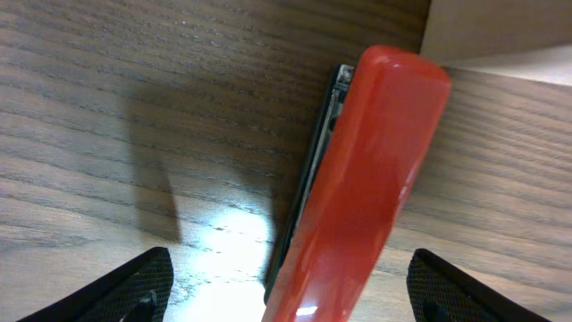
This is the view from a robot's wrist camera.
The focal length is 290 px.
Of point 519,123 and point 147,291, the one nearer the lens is point 147,291.
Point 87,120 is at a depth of 90 mm.
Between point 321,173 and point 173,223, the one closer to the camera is point 321,173.
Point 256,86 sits 93 mm from the camera.
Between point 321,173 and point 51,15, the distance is 88 mm.
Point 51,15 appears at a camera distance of 82 mm.
